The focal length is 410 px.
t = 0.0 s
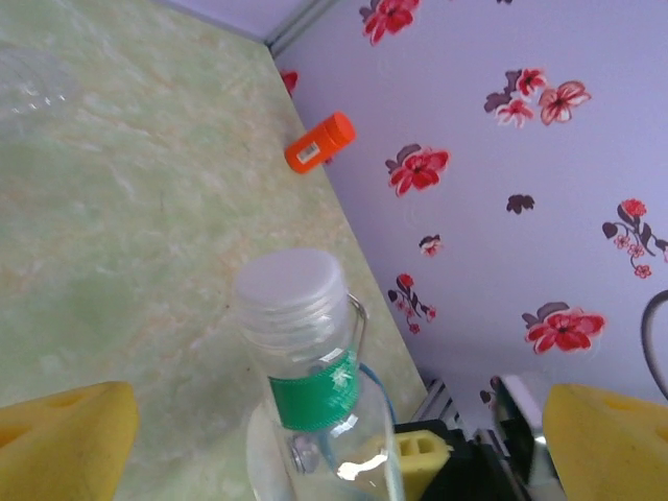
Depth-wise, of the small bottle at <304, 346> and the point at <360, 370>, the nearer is the small bottle at <304, 346>.
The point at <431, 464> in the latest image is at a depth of 22.6 centimeters.
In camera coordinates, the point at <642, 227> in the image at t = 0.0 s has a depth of 58.5 centimeters.
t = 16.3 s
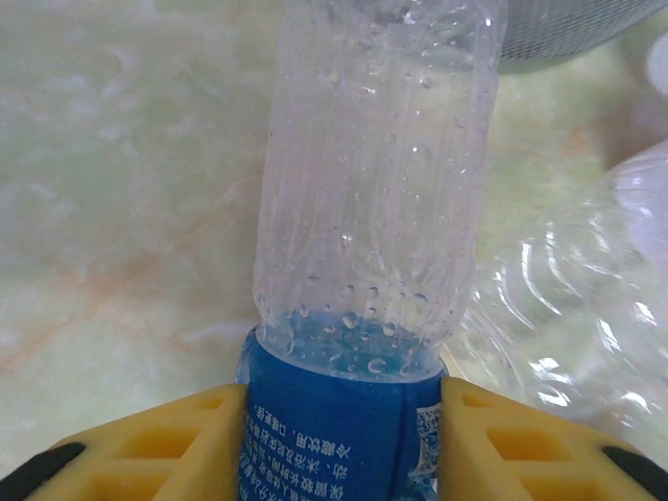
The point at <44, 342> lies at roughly 14.9 centimeters from the camera.
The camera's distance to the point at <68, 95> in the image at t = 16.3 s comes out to 15.3 centimeters.
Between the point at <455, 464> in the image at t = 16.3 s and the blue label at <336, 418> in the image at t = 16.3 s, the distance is 2.2 centimeters.
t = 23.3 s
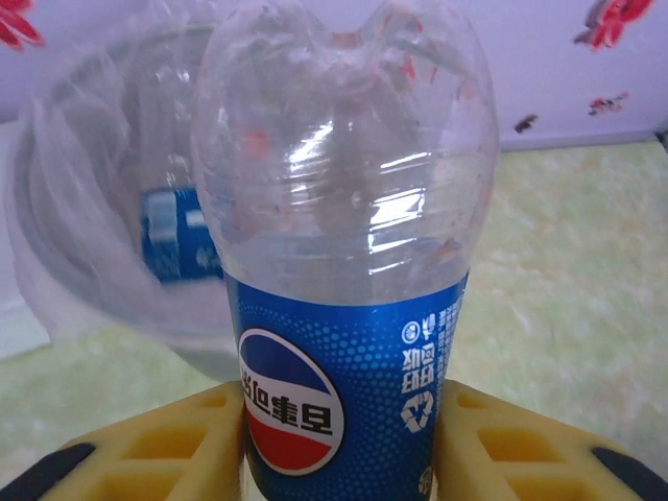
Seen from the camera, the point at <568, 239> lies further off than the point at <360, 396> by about 54.0 centimeters.
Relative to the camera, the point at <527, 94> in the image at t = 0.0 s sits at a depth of 62.9 centimeters.
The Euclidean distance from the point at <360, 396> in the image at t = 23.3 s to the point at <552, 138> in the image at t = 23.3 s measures 78.2 centimeters.
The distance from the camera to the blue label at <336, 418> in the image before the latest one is 7.6 centimeters.
